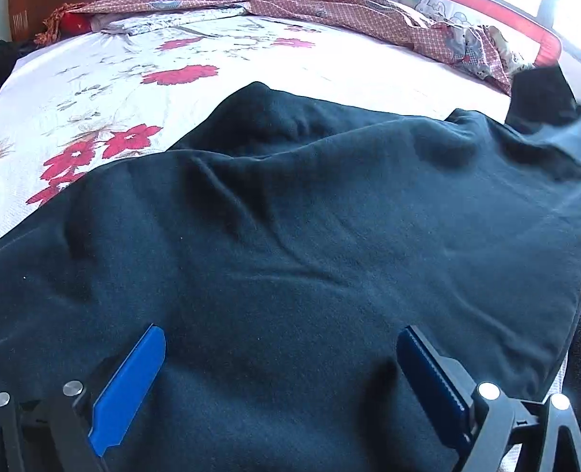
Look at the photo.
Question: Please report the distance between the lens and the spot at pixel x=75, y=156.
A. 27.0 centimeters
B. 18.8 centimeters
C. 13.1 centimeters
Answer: B. 18.8 centimeters

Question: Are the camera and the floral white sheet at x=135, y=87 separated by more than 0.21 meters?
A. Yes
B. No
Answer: A. Yes

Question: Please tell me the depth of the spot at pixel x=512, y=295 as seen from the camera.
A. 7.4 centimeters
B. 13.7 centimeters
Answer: B. 13.7 centimeters

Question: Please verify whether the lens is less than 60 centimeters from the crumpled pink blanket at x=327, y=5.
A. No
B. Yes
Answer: A. No

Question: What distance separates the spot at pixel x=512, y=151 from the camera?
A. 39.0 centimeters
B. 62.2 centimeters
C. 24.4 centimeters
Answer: C. 24.4 centimeters

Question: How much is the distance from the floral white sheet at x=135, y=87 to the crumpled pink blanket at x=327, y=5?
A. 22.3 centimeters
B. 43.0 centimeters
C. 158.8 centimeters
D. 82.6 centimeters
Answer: D. 82.6 centimeters

